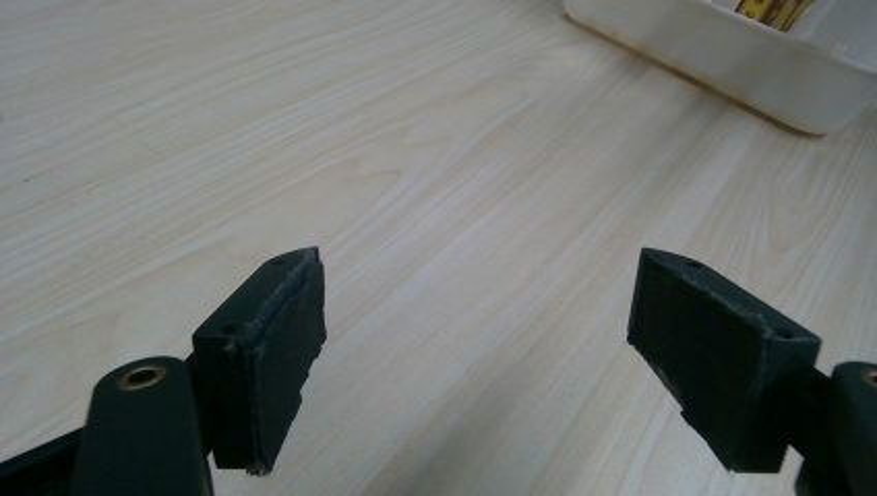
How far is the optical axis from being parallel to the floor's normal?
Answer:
39°
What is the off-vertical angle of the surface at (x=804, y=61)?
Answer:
6°
